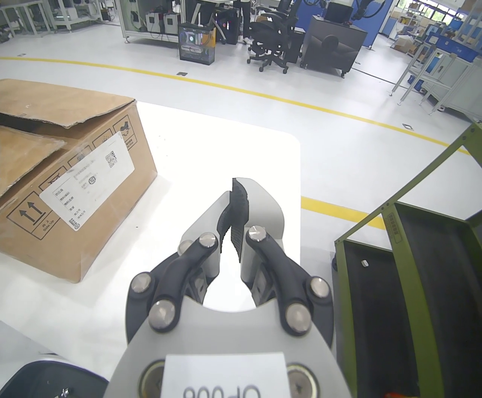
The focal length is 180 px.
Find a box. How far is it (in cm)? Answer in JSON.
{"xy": [76, 181], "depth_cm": 20.7}
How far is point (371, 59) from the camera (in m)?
3.832
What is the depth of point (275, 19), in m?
2.316
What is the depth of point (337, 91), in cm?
247.1
